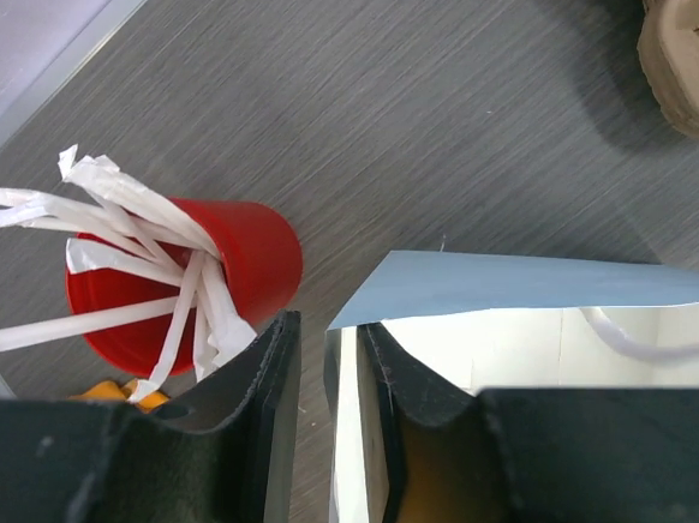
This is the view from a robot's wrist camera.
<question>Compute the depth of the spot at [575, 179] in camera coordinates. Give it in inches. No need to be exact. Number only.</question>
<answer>14</answer>
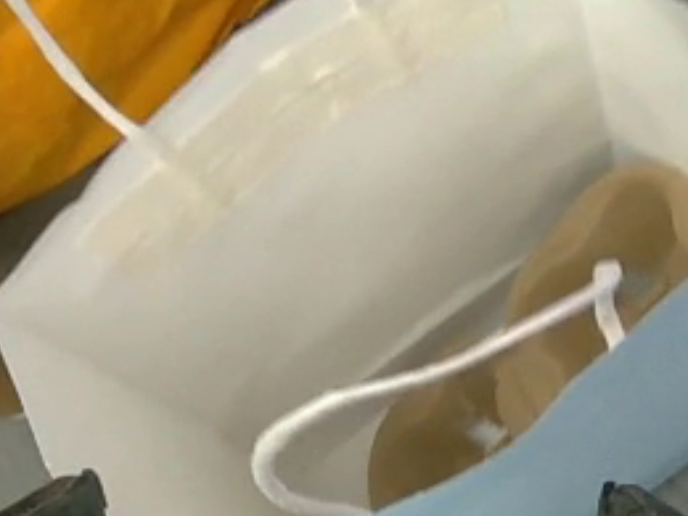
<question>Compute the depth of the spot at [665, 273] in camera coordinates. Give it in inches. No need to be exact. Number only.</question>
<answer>17</answer>
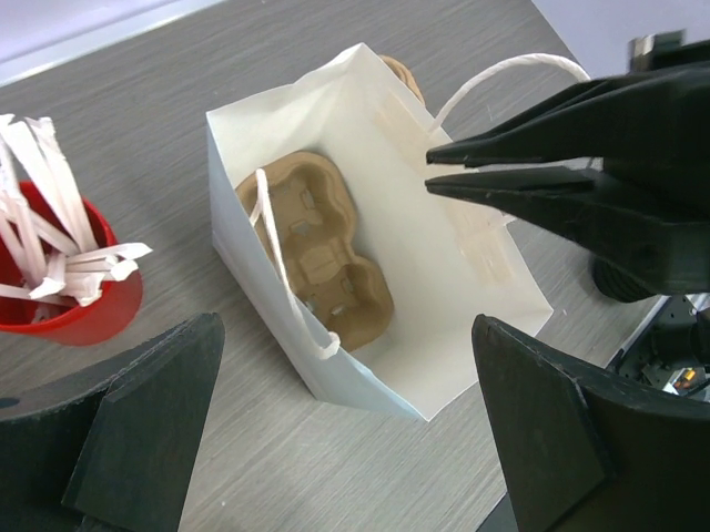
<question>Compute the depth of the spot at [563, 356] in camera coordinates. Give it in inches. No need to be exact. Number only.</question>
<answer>4</answer>
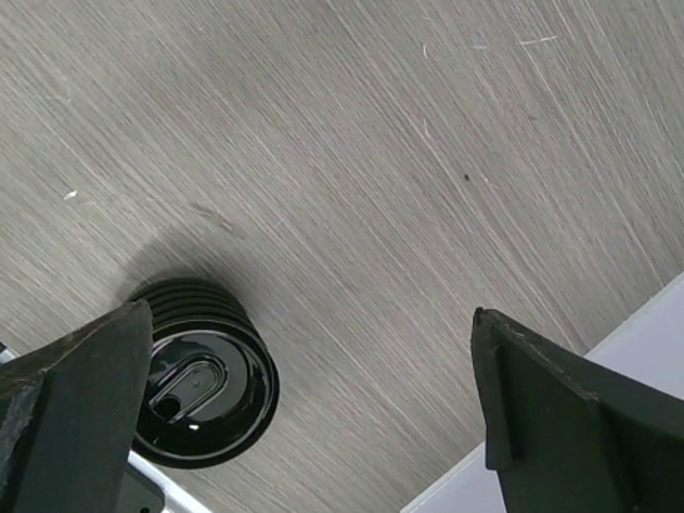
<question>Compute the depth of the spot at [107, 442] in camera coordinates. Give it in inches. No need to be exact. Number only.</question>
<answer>5</answer>
